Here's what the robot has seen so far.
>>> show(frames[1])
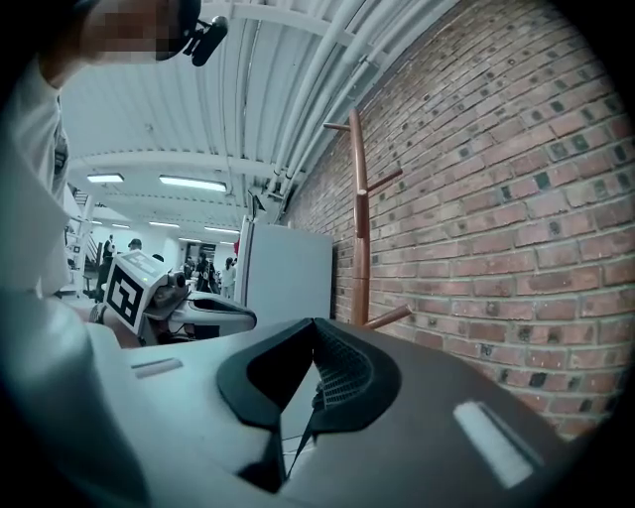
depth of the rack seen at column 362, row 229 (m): 0.26
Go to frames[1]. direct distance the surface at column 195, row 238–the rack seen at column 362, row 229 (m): 5.03
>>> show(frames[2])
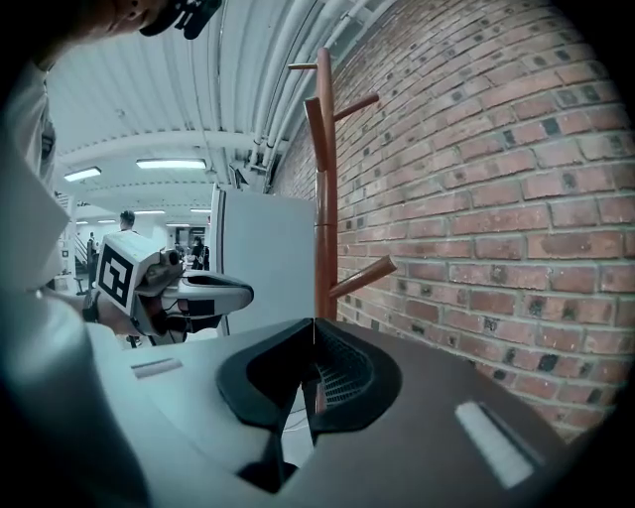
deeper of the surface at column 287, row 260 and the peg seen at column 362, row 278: surface at column 287, row 260
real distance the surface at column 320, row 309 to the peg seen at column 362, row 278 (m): 0.07
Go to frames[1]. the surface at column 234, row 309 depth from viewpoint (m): 0.18
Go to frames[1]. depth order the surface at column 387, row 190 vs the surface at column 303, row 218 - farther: surface at column 303, row 218
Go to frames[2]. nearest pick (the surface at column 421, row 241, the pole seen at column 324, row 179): pole seen at column 324, row 179
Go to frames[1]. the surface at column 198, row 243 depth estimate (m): 3.95
